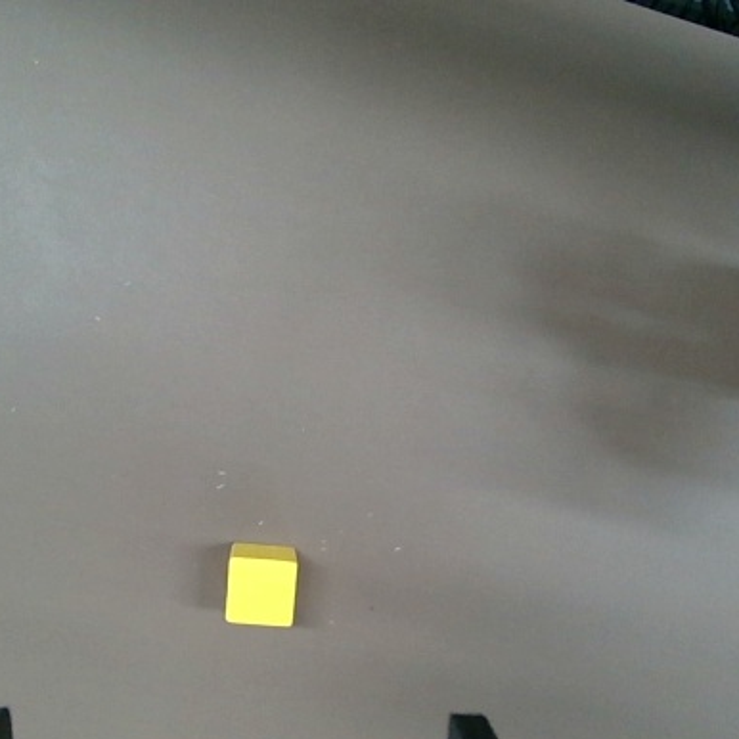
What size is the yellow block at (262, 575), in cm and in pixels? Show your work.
Physical size ≈ 5.8 cm
Edges: (259, 625), (264, 547)
Size in the image = √((264 - 259)² + (625 - 547)²) = 78 px
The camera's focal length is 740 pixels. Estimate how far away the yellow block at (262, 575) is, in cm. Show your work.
Distance from the camera = focal length × physical size / size in the image = 740 × 5.8 / 78 = 55.0 cm
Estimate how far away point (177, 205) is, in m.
0.56
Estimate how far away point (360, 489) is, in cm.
58.4
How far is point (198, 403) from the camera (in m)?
0.57
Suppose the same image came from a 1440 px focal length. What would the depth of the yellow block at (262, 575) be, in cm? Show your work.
Distance from the camera = focal length × physical size / size in the image = 1440 × 5.8 / 78 = 107.1 cm
